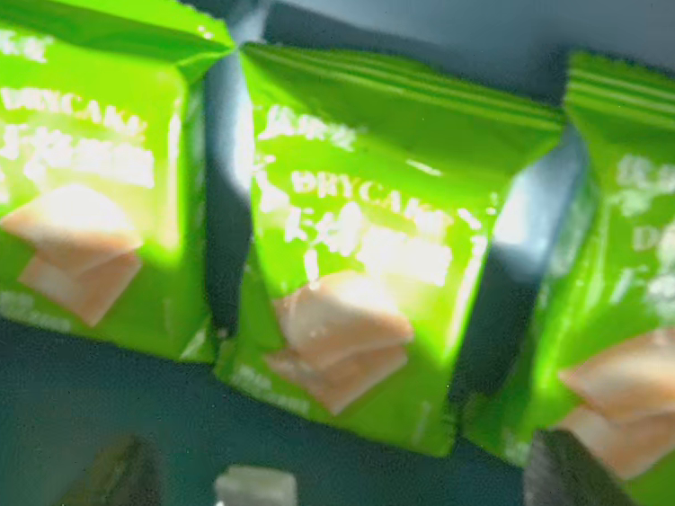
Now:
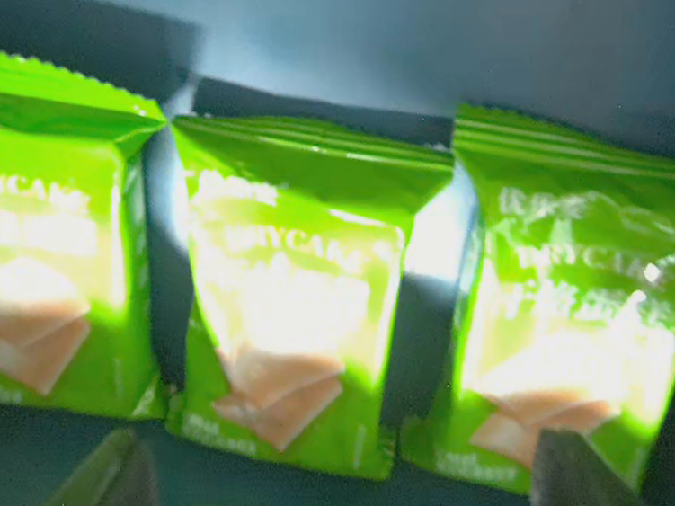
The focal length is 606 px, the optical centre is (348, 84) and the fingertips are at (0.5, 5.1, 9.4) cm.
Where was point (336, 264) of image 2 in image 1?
[414, 223]
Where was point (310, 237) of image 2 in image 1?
[388, 191]
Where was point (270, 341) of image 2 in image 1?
[333, 299]
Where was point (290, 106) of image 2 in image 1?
[376, 41]
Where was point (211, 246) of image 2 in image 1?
[275, 190]
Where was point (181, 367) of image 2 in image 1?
[234, 315]
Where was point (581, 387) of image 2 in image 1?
out of view
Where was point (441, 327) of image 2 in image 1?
[524, 304]
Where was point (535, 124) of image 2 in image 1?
[667, 83]
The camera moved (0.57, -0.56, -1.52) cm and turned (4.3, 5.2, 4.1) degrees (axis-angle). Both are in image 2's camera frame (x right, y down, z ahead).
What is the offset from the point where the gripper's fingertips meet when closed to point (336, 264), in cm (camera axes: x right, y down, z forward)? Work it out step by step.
In image 1: (414, 223)
Lens distortion: small
With the camera's turn undone = (414, 223) rotated by (-4.3, -5.2, -4.1) degrees = (371, 267)
Disparity in x = 371 − 336 = 35 px
Pixels from centre = 371 − 348 = 23 px
Depth = (focal length × move right − pixels from centre × move ahead) ÷ disparity = (606 × 0.57 − 23 × (-1.52)) ÷ 35 = (345.42 − (-34.96)) ÷ 35 = 380.38 ÷ 35 = 10.9 cm
Right of the camera ≈ -0.2 cm
Down from the camera ≈ 3.0 cm
Offset = (right, down, depth) − fingertips = (-0.2, 3.0, 10.9) − (0.5, 5.1, 9.4) = (-0.7, -2.1, 1.5) cm
Between the fingers? no
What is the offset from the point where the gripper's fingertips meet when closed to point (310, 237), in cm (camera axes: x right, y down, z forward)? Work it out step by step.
In image 1: (388, 191)
Lens distortion: small
With the camera's turn undone = (388, 191) rotated by (-4.3, -5.2, -4.1) degrees = (342, 237)
Disparity in x = 342 − 310 = 32 px
Pixels from centre = 342 − 348 = -6 px
Depth = (focal length × move right − pixels from centre × move ahead) ÷ disparity = (606 × 0.57 − (-6) × (-1.52)) ÷ 32 = (345.42 − 9.12) ÷ 32 = 336.3 ÷ 32 = 10.5 cm
Right of the camera ≈ -0.7 cm
Down from the camera ≈ 2.5 cm
Offset = (right, down, depth) − fingertips = (-0.7, 2.5, 10.5) − (0.5, 5.1, 9.4) = (-1.2, -2.6, 1.1) cm
Between the fingers? no
